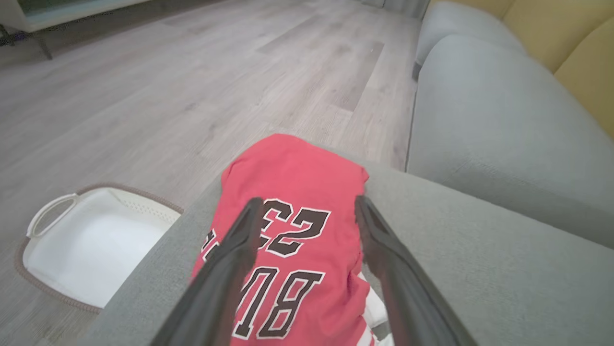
the garment near (292, 173) depth estimate - 335 mm.
measured depth of the surface at (415, 46) - 2094 mm.
sensor-to-surface at (229, 249) distance - 75 mm.
